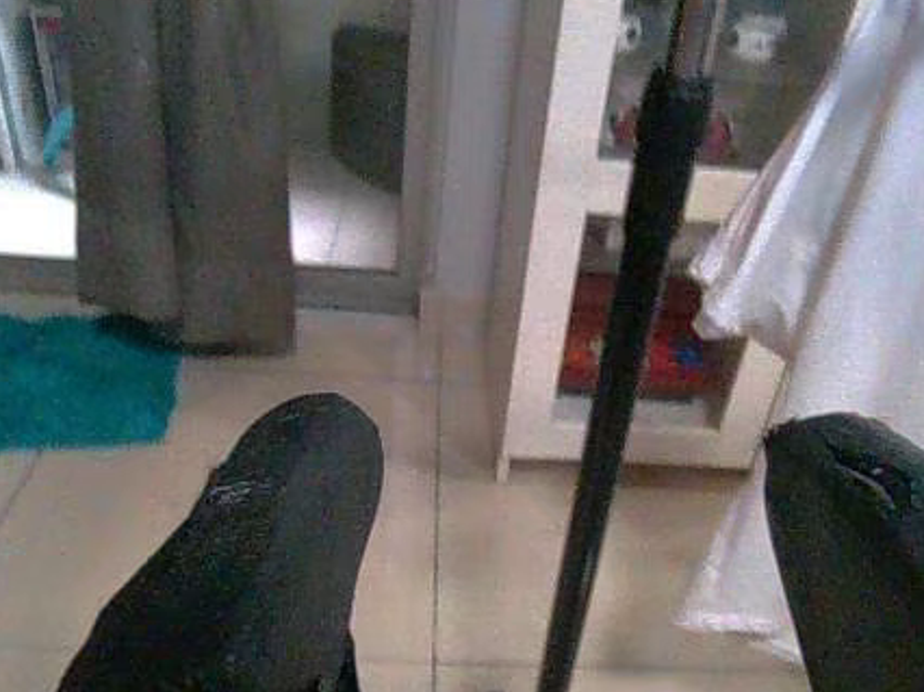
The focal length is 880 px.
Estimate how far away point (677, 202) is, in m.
0.382
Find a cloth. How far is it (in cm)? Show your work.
Location: (183, 241)
Edges: (76, 112), (281, 98)
Apparent span = sqrt((281 - 76)**2 + (112 - 98)**2) = 205 px
True span ~ 23.9 cm
Distance from the camera = focal length * true span / apparent span = 880 * 23.9 / 205 = 102.6 cm
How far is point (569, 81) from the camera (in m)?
0.876
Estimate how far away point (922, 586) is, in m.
0.066
